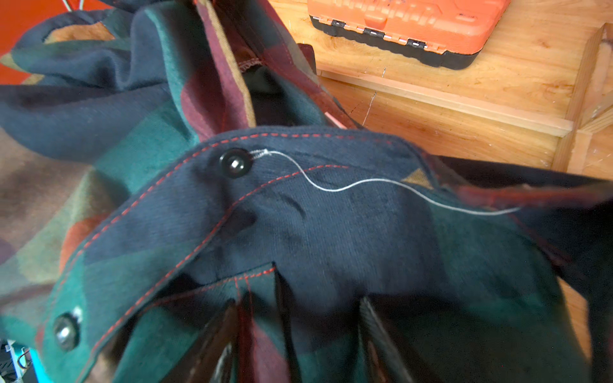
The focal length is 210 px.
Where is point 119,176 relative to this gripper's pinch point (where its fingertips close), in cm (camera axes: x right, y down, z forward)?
(-8.1, -5.5, 0.1)

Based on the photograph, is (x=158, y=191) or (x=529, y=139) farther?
(x=529, y=139)

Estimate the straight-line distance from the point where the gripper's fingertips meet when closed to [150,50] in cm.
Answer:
13.7

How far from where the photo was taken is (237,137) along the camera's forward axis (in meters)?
0.082

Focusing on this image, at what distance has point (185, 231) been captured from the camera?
0.267 feet

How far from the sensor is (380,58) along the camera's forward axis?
33.5 cm

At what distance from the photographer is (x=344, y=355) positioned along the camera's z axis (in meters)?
0.085

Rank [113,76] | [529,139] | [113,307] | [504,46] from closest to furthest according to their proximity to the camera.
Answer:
[113,307]
[113,76]
[529,139]
[504,46]

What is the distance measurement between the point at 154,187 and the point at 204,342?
0.053 metres

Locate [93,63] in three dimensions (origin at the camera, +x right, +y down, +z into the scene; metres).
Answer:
(-0.111, -0.062, 0.115)

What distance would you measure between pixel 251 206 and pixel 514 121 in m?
0.326

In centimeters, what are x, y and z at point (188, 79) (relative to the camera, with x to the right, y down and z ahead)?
(-4.9, -4.4, 9.4)

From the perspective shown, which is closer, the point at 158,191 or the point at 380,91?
the point at 158,191

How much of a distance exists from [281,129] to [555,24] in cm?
44.3

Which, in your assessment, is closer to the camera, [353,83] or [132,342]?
[132,342]

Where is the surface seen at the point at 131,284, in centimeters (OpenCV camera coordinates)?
(-6.1, 3.3, 7.7)

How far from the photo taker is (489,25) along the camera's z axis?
0.248m

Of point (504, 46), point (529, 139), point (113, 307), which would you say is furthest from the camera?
point (504, 46)

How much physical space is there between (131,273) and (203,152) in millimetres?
48

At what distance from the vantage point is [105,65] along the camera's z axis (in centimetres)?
11.7

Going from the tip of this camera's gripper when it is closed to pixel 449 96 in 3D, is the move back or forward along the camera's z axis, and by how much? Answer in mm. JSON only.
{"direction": "forward", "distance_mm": 181}

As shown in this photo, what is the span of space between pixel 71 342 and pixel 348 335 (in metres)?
0.100

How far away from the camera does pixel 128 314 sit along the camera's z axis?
76 mm

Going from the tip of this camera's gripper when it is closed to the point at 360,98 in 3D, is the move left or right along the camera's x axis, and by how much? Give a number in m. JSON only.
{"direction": "right", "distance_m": 0.090}

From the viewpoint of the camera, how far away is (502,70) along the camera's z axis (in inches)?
11.12

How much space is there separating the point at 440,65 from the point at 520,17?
0.130 meters

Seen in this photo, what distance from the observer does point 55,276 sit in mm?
89
